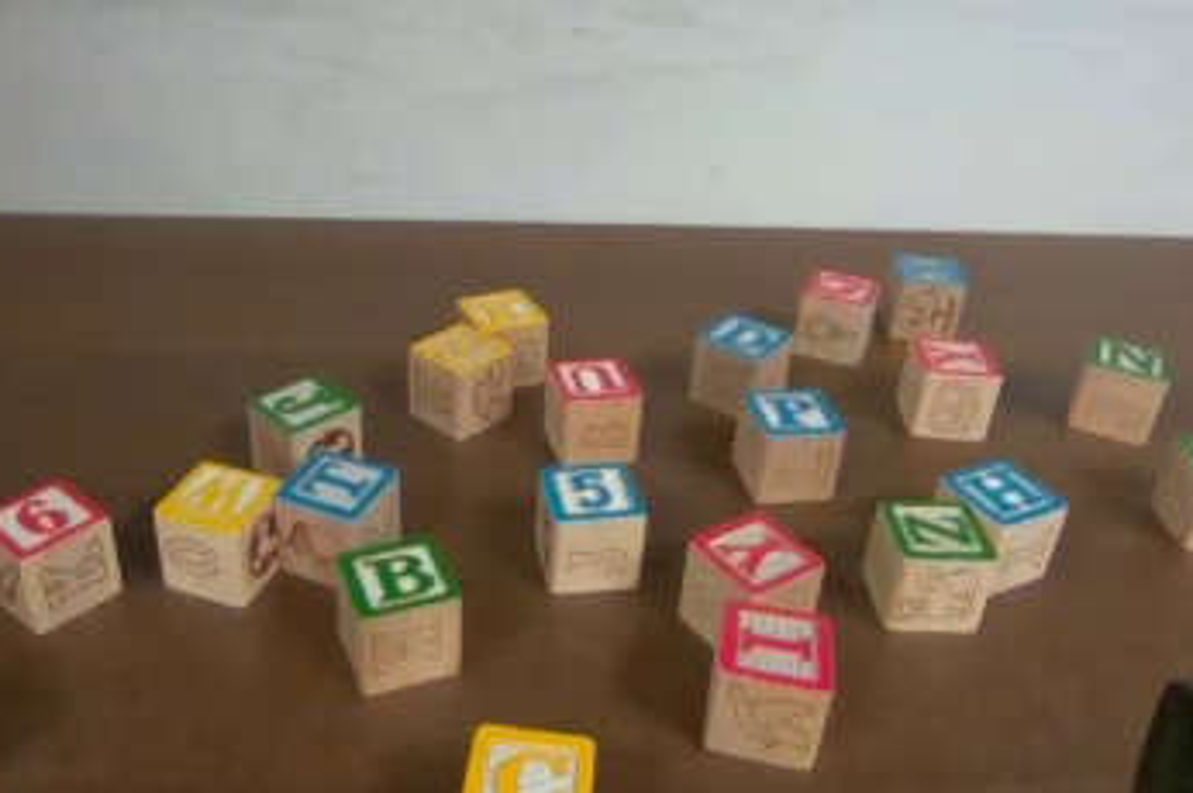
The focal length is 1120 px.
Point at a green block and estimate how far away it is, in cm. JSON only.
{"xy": [398, 574], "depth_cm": 32.5}
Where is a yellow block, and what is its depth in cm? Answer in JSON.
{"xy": [529, 780], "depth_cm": 26.5}
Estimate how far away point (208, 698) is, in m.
0.321
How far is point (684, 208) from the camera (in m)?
0.629
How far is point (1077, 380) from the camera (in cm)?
49.7
